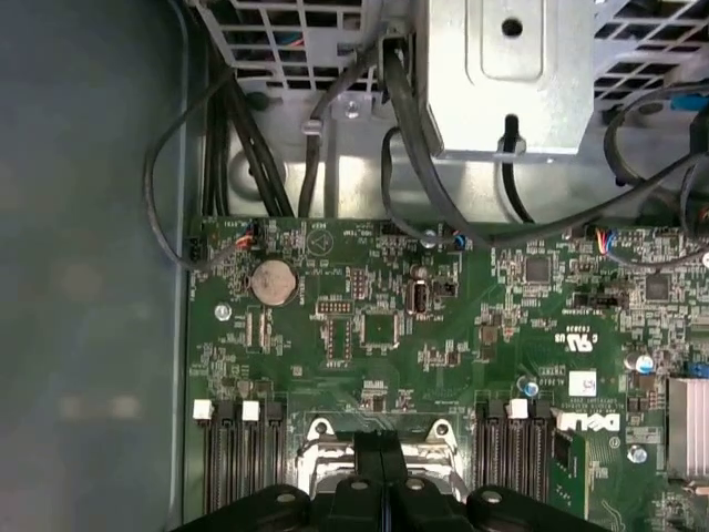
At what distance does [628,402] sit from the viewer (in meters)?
0.204

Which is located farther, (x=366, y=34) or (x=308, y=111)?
(x=308, y=111)

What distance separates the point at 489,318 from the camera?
0.205m

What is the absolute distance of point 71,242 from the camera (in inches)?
4.77

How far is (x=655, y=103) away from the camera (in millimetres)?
215

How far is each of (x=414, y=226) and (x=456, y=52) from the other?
0.090m

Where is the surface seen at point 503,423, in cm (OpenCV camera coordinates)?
(6.9, 7.0, 19.9)

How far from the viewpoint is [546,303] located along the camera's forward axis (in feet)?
0.674

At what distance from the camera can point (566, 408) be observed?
205 millimetres

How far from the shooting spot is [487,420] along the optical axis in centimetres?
19.0

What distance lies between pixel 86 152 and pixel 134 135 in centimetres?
3.0

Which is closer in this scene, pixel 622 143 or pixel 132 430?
pixel 132 430

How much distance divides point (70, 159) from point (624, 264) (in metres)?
0.226

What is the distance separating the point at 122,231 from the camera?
0.487 ft

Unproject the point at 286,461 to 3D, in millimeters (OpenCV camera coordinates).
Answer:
(-30, 87, 200)

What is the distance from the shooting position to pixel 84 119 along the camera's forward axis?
12.6cm

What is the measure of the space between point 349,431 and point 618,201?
0.159 m

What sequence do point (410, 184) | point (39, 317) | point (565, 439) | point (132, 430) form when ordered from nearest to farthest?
point (39, 317) → point (132, 430) → point (565, 439) → point (410, 184)

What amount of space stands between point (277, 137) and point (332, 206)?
45mm

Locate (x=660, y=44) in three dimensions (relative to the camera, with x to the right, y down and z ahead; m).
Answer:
(0.116, -0.085, 0.164)

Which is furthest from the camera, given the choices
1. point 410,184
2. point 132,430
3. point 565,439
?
point 410,184

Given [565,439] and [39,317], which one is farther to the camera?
[565,439]

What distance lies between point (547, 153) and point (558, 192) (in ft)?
0.346
